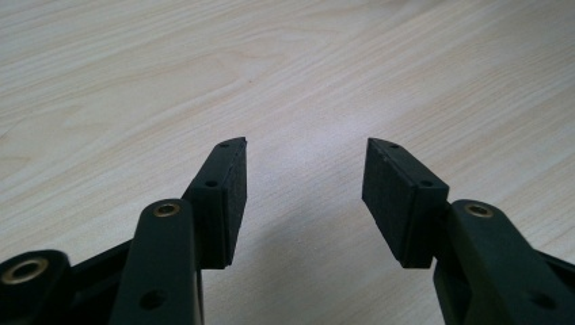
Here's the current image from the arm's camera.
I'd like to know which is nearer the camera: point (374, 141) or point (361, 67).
Point (374, 141).
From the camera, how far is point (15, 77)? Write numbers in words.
Seven inches.
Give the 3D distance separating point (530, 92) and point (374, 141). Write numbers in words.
Five inches.
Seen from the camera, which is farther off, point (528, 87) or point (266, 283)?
Point (528, 87).
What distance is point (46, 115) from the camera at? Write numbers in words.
Six inches.
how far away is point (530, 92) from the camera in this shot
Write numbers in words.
Six inches.
